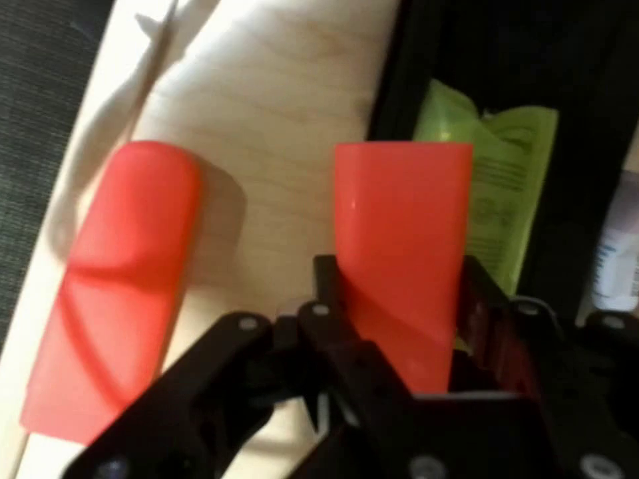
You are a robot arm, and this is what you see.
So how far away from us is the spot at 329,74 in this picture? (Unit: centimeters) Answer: 18.2 centimeters
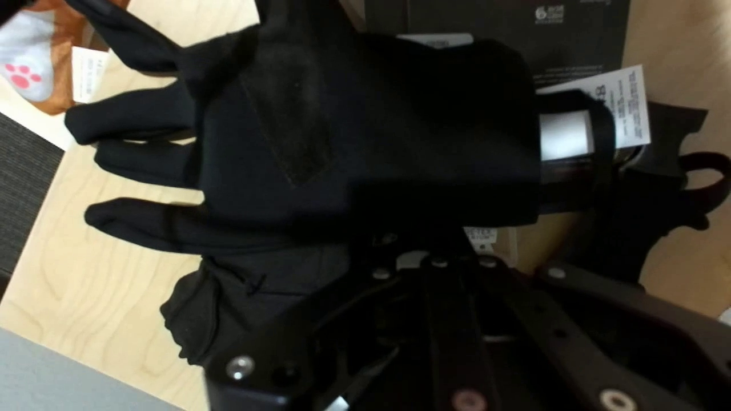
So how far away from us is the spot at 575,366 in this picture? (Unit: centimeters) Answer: 7.8 centimeters
